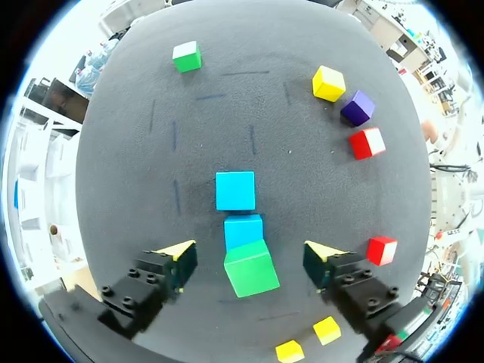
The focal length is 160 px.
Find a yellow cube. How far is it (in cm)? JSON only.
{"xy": [328, 81], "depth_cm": 13.0}
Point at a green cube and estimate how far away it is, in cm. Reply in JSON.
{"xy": [247, 264], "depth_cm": 9.2}
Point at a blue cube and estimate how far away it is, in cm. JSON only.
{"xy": [234, 185], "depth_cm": 12.3}
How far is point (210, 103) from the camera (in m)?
0.156
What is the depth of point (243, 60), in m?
0.162
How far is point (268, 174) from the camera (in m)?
0.154
